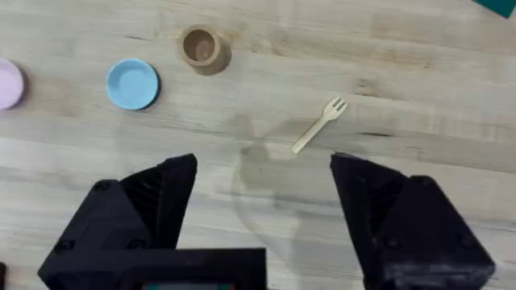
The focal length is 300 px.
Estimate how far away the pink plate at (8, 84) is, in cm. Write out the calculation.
True size ≈ 6.6 cm
Edge pixels: (13, 63), (13, 106)
Size in the image = 106 - 63 = 43 px
Distance = focal length · true size / size in the image = 300 · 6.6 / 43 = 46.0 cm
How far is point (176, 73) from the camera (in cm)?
46.1
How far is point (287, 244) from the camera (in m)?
0.464
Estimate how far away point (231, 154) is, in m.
0.463
